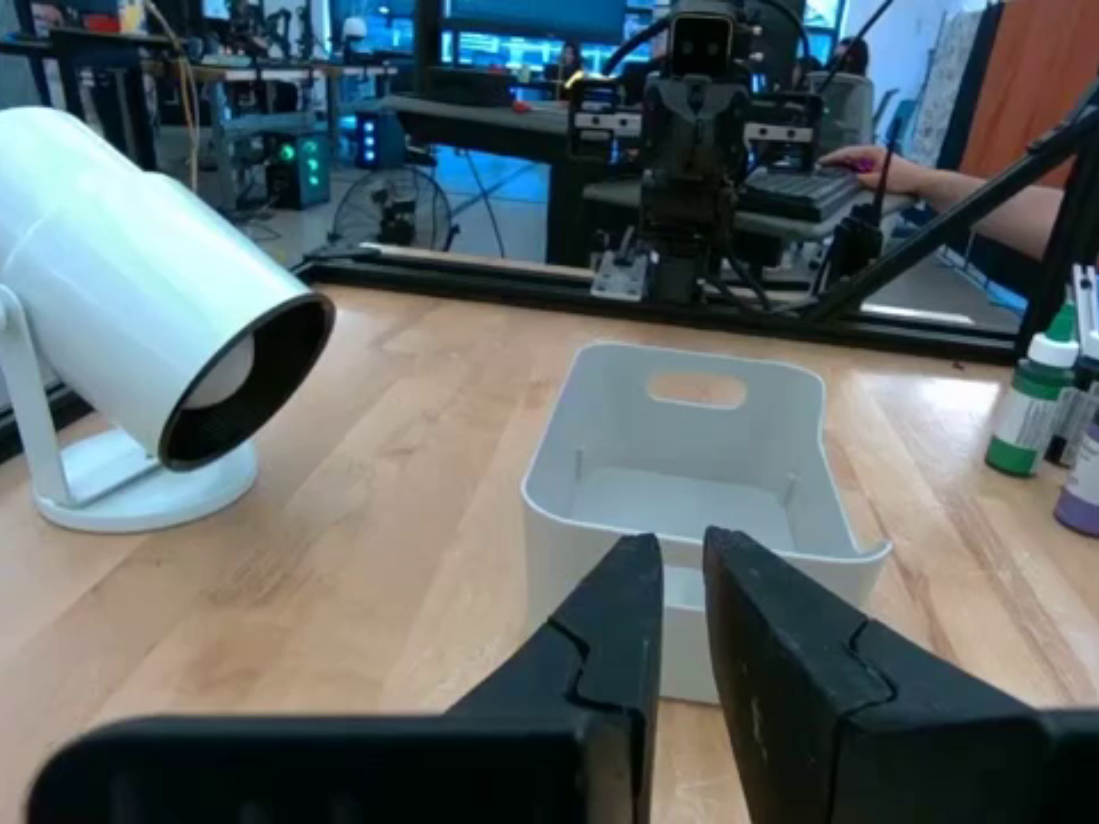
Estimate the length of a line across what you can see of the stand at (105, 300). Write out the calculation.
Real size ≈ 13.1 cm
Endpoints: (14, 417), (192, 190)
Size in the image = sqrt((192 - 14)^2 + (417 - 190)^2) = 288 px
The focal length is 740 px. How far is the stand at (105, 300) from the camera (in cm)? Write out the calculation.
Depth = focal length * real size / size in the image = 740 * 13.1 / 288 = 33.7 cm
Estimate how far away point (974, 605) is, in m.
0.377
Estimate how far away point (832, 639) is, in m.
0.071
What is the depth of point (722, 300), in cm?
76.8
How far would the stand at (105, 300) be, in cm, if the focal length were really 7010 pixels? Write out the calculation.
Depth = focal length * real size / size in the image = 7010 * 13.1 / 288 = 318.9 cm
